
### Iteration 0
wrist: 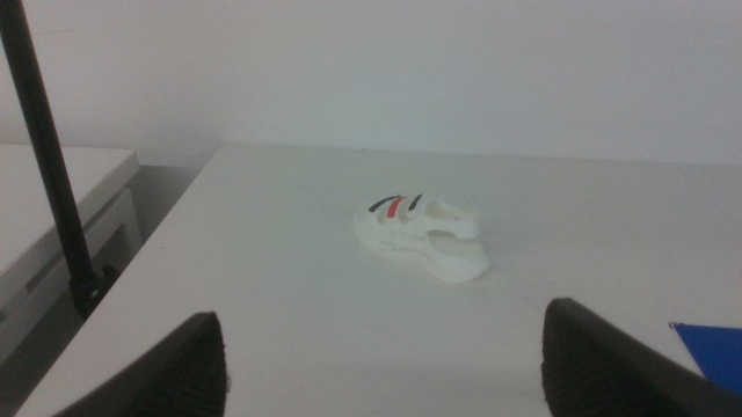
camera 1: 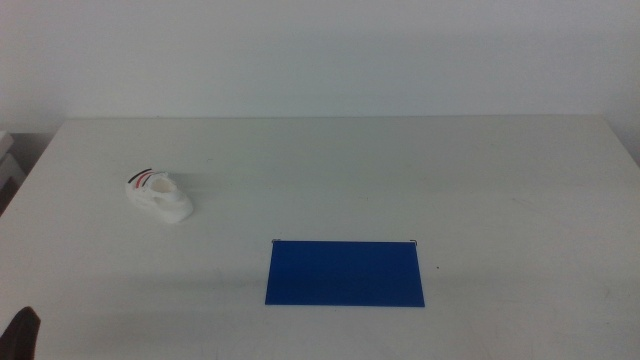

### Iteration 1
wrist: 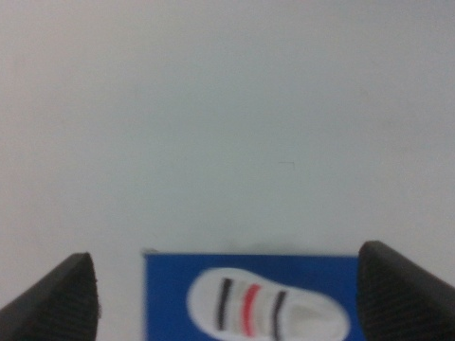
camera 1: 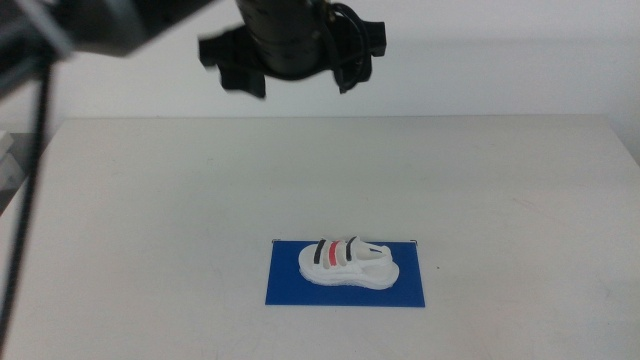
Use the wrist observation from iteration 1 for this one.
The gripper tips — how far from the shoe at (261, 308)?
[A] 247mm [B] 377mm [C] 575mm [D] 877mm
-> [A]
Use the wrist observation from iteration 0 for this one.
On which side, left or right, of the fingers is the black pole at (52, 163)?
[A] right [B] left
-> [B]
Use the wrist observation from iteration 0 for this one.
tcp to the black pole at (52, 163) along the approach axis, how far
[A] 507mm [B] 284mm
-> [B]
